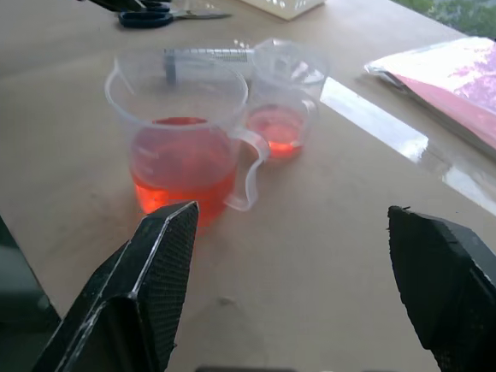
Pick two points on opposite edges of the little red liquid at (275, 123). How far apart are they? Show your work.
True size ≈ 5.8 cm
Edges: (262, 106), (298, 152)
Size in the image = √((298 − 262)² + (152 − 106)²) = 58 px
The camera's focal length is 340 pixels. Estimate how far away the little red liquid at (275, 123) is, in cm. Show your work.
Distance = focal length × true size / size in the image = 340 × 5.8 / 58 = 34.0 cm
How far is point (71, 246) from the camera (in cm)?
24.8
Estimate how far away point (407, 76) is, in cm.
44.0
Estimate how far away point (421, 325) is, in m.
0.080
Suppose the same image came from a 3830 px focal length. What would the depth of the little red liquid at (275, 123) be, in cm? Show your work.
Distance = focal length × true size / size in the image = 3830 × 5.8 / 58 = 383.0 cm
